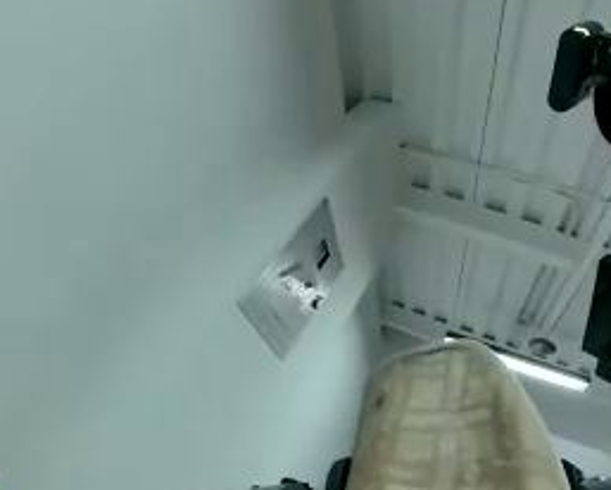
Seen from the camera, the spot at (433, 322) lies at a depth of 3.4 m.
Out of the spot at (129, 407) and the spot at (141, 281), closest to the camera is the spot at (129, 407).
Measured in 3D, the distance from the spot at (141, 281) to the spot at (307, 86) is 1.0 m.
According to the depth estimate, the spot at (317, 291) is 1.8 m from the camera.
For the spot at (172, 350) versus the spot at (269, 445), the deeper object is the spot at (269, 445).
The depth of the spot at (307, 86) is 1.6 m.
